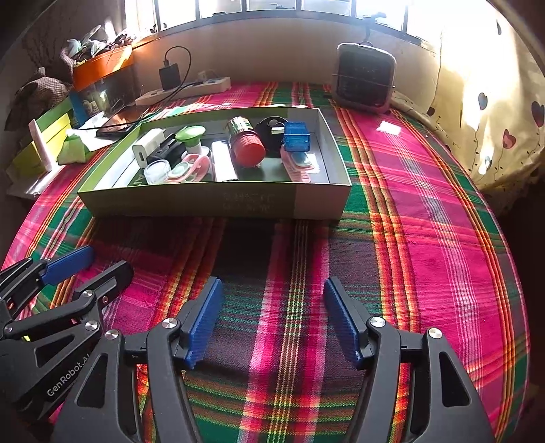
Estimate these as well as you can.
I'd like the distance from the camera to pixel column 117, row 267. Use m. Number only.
0.110

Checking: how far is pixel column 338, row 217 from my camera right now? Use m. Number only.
0.155

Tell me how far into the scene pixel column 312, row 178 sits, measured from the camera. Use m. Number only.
0.187

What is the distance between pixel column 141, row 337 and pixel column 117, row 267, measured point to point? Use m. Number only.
0.070

